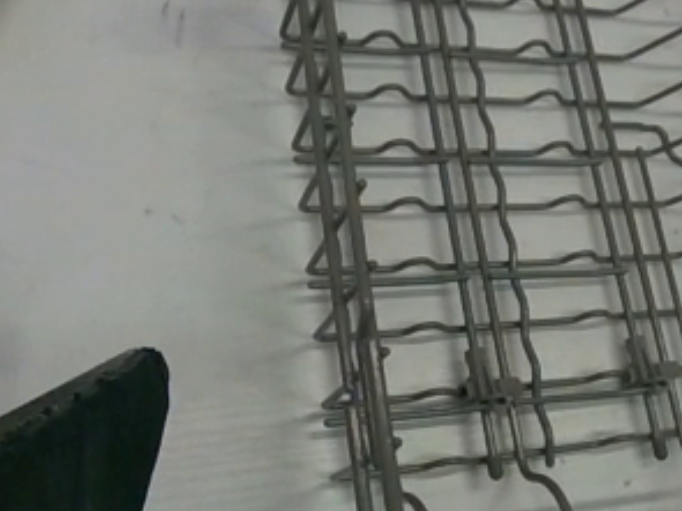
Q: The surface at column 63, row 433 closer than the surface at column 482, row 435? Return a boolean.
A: True
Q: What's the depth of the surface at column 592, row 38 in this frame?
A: 47.4 cm from the camera.
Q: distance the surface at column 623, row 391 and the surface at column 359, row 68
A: My estimate is 19.6 cm.
